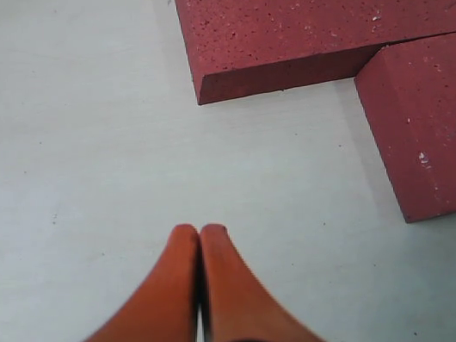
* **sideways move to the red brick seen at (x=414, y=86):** 15.0 centimeters right
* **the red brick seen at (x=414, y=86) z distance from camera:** 29.5 centimeters
